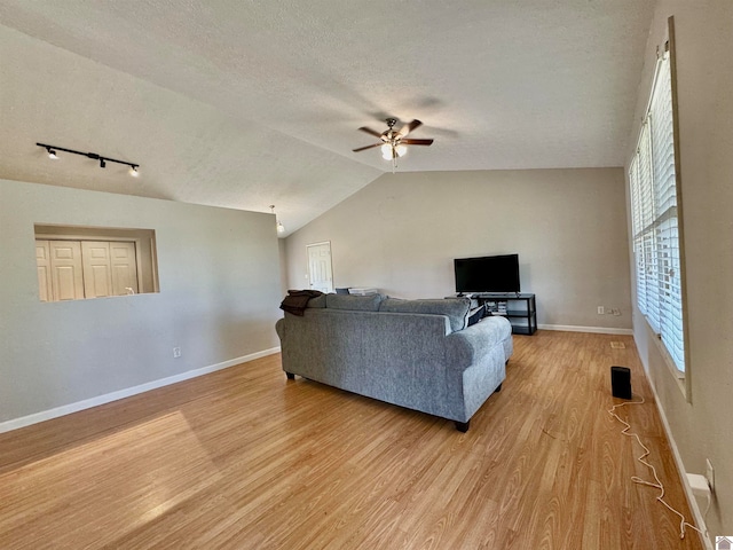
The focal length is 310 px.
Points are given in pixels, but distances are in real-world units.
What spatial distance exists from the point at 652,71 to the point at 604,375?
2.66m

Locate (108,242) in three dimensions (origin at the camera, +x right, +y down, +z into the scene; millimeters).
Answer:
(-3687, -466, 4457)

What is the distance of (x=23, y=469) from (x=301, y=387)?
2036 mm

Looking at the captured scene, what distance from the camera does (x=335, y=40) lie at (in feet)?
6.05

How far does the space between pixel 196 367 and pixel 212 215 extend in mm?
1984

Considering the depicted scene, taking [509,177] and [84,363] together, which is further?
[509,177]

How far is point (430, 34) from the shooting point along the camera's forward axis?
1.71 meters

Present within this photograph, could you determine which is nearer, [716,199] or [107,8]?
[716,199]

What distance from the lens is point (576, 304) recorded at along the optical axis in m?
4.98

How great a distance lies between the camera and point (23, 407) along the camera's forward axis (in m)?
2.82

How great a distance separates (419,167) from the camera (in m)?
5.23

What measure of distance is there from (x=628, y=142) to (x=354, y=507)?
4131 millimetres

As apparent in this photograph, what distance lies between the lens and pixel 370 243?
279 inches

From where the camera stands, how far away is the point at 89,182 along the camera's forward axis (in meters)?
3.64

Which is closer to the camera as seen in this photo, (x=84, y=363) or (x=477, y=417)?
(x=477, y=417)

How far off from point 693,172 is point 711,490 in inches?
46.6

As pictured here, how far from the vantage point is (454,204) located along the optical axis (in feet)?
19.5

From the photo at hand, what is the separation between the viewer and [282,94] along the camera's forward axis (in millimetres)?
2660

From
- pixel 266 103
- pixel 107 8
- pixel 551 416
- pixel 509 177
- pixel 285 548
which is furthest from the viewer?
pixel 509 177

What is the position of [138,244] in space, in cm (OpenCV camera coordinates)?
(-340, -45, 465)

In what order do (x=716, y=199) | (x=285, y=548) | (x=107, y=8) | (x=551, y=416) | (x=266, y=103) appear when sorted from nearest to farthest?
(x=716, y=199) < (x=285, y=548) < (x=107, y=8) < (x=551, y=416) < (x=266, y=103)

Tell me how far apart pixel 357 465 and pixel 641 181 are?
3.12 metres

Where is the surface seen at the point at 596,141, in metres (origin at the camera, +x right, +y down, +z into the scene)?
(2.38, -1.38, 3.23)
